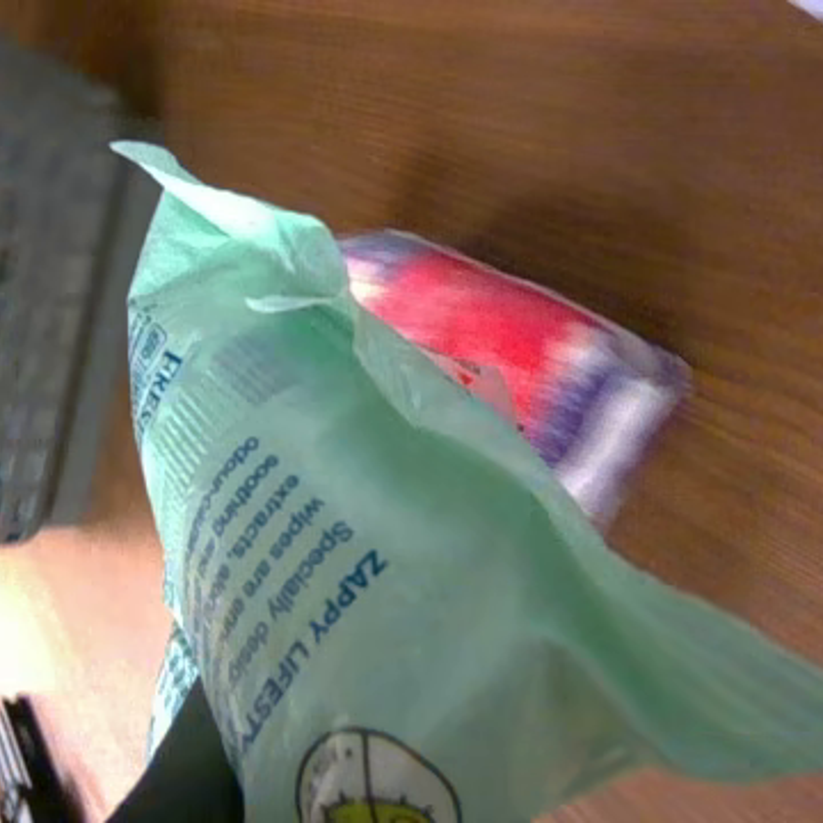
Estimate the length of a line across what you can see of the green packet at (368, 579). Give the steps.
Actual span: about 4.9 cm
Endpoints: (224, 748), (504, 422)
Span in the image = sqrt((504 - 224)^2 + (748 - 422)^2) = 430 px
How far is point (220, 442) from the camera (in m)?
0.095
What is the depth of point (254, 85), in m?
0.434
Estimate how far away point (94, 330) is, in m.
0.529
